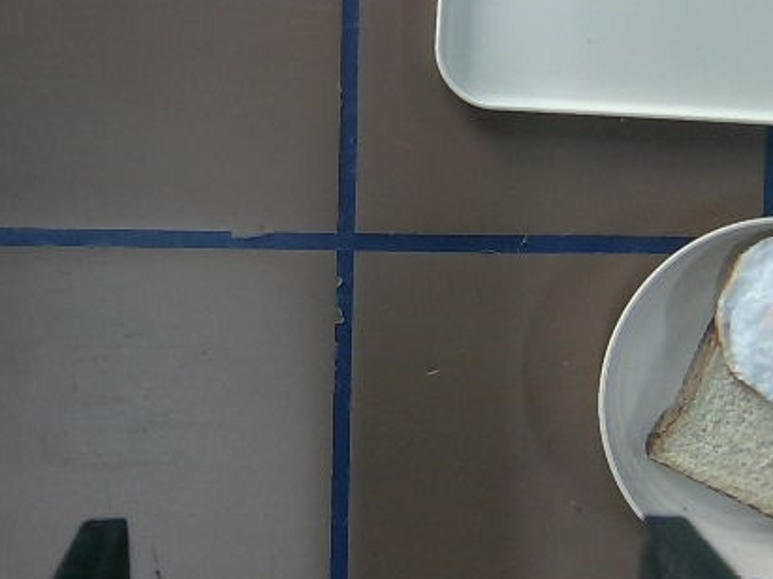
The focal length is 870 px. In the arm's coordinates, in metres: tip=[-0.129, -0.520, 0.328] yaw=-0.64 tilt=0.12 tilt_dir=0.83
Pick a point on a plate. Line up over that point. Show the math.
Plate: pixel (634, 395)
Spot straight below the gripper: (330, 336)
Offset right in the picture ≈ 0.168 m
Offset up in the picture ≈ -0.036 m
Picture right, in the arm's axes = (cos(yaw), sin(yaw)) = (cos(-0.64), sin(-0.64)) = (0.802, -0.597)
Picture up, in the arm's axes = (-sin(yaw), cos(yaw)) = (0.597, 0.802)
Move = offset right × picture right + offset up × picture up = 0.168 × (0.802, -0.597) + (-0.036) × (0.597, 0.802) = (0.113, -0.129) m
Target = tip + move = (-0.129, -0.520) + (0.113, -0.129) = (-0.016, -0.649) m
Length of the move = √(0.113² + (-0.129)²) = 0.171 m
Lined up before moving (within 0.02 m)? 0.171 ≥ 0.02, so no
